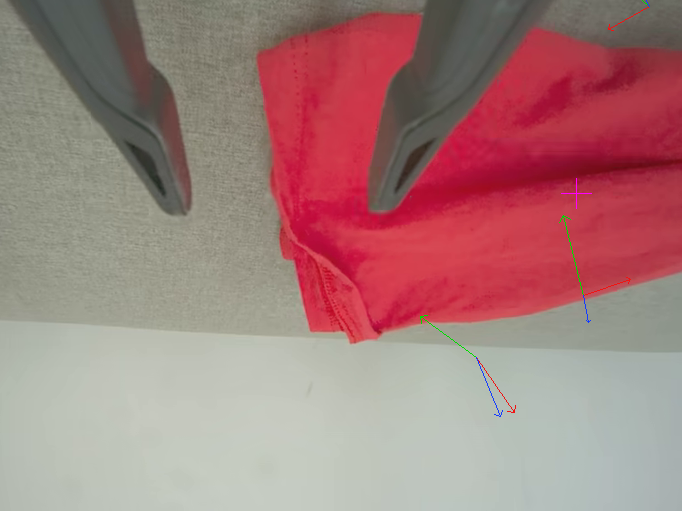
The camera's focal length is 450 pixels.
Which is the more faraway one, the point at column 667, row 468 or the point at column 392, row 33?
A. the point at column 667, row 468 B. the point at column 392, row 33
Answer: A.
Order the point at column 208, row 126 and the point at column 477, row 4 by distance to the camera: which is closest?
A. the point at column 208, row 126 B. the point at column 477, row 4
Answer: B.
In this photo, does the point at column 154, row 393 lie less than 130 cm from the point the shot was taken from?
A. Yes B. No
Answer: A.
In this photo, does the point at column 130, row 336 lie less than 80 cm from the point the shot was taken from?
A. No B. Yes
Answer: B.
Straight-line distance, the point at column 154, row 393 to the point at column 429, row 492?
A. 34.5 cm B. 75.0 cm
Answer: A.
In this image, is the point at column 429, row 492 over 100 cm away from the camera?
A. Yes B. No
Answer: B.
